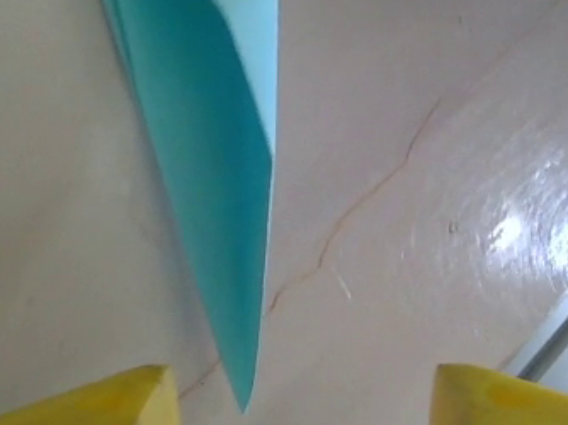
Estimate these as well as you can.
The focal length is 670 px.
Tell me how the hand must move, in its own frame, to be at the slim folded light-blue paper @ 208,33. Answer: Left: 16 millimetres, up: 41 millimetres, forward: 39 millimetres.
